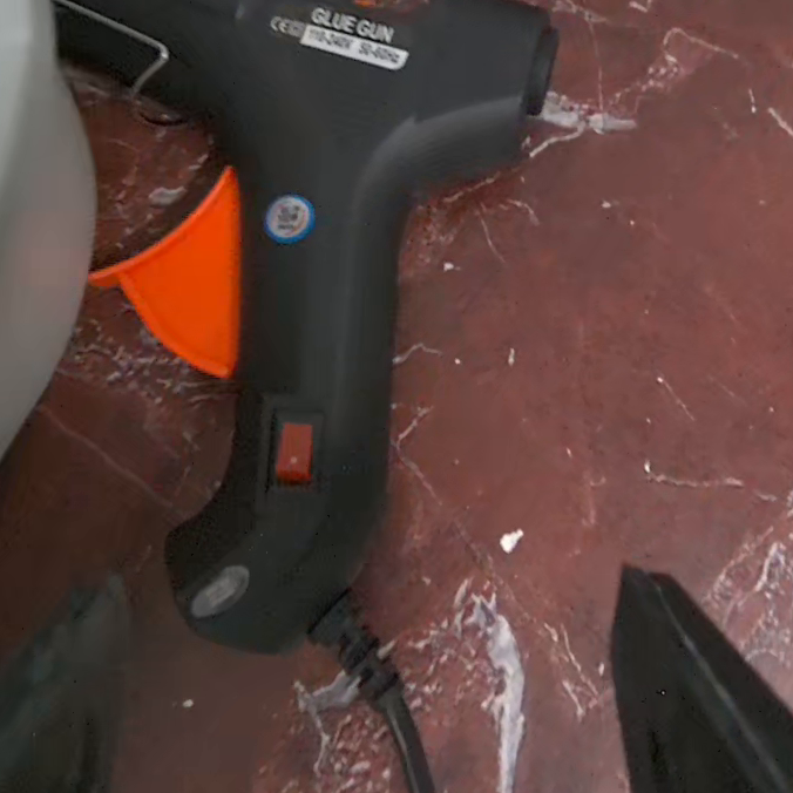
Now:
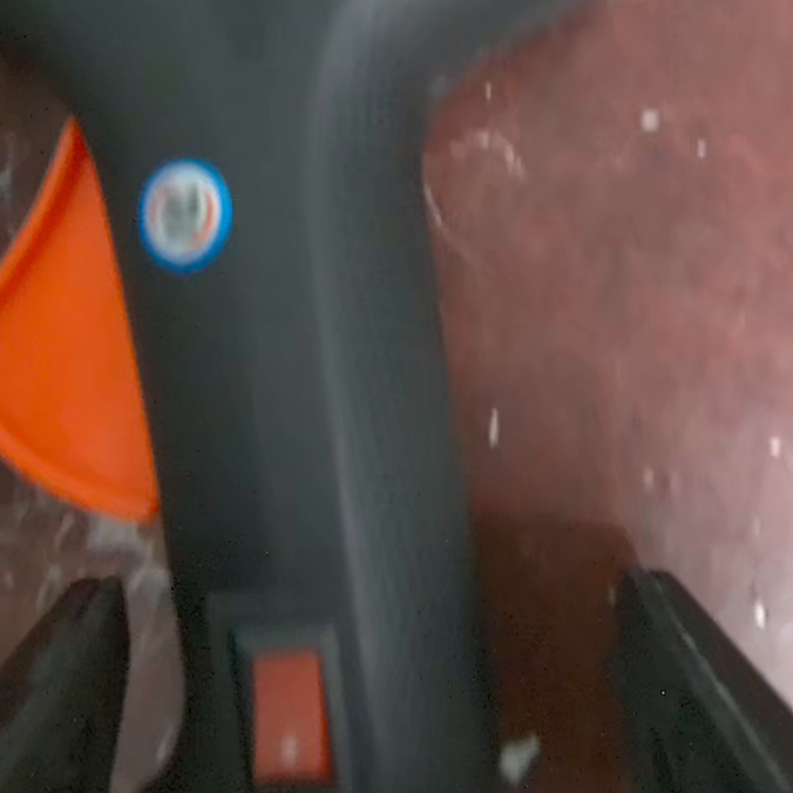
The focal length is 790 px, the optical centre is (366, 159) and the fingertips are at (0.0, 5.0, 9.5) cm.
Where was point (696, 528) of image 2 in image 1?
[616, 418]
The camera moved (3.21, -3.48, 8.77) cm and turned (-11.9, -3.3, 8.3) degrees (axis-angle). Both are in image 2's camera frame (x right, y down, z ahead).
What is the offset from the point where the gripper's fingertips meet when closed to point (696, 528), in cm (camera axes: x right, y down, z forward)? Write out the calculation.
Match in image 1: (616, 418)
Lens distortion: small
Without the rotation = (616, 418) rotated by (11.9, 3.3, -8.3) degrees = (679, 209)
Disparity in y = 209 - 528 = -319 px
Pixels from centre = 209 - 159 = 50 px
Depth = (focal length * move down - pixels from centre * move ahead) / disparity = (790 * (-3.48) - 50 * 8.77) / (-319) = (-2749.2 - 438.5) / (-319) = -3187.7 / (-319) = 10.0 cm
Right of the camera ≈ 4.2 cm
Down from the camera ≈ 4.4 cm
Offset = (right, down, depth) - fingertips = (4.2, 4.4, 10.0) - (0.0, 5.0, 9.5) = (4.2, -0.6, 0.5) cm
If I closed now, would that point be between the fingertips? maybe
